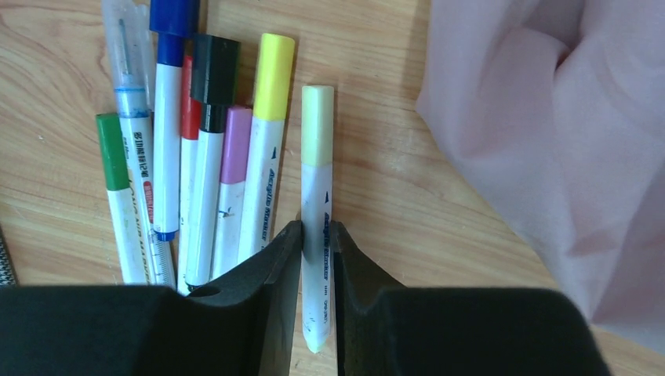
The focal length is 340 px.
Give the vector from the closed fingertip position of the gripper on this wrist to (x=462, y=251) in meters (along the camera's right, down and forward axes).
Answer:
(0.066, 0.010, 0.003)

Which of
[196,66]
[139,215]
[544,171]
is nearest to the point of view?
[544,171]

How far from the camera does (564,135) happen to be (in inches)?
4.00

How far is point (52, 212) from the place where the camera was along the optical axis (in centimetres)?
15.6

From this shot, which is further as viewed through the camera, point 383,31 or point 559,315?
point 383,31

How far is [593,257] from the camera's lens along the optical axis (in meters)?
0.105

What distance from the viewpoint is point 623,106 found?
107mm

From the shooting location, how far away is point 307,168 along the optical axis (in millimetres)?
135

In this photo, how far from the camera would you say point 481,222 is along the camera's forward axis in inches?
5.78

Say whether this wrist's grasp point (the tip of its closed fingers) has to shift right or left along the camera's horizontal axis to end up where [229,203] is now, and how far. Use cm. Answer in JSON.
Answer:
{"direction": "left", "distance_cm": 3.5}

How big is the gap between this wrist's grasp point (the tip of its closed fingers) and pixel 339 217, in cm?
1.2

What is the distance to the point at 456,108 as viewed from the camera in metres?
0.099

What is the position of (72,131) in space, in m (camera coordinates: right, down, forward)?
(-0.110, -0.023, 0.143)

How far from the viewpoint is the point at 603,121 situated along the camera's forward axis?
4.17 inches

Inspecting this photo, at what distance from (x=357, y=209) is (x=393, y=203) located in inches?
0.62

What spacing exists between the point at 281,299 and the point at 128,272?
0.324 feet

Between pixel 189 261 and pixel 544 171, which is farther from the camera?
pixel 189 261

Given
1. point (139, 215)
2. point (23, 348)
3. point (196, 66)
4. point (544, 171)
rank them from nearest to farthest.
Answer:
point (23, 348), point (544, 171), point (196, 66), point (139, 215)

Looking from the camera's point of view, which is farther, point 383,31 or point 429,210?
point 429,210

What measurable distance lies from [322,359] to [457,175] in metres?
0.117

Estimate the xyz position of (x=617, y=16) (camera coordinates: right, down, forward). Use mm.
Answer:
(82, -48, 95)

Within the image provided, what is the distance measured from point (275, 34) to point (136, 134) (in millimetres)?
66

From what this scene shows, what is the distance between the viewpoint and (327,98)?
12.7 centimetres

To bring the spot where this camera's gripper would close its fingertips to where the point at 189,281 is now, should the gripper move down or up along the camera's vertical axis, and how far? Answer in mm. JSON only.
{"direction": "down", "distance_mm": 21}

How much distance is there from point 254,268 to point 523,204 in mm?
80

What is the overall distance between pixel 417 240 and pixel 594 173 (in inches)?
2.73

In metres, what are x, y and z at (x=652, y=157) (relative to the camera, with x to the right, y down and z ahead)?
(0.103, -0.009, 0.107)
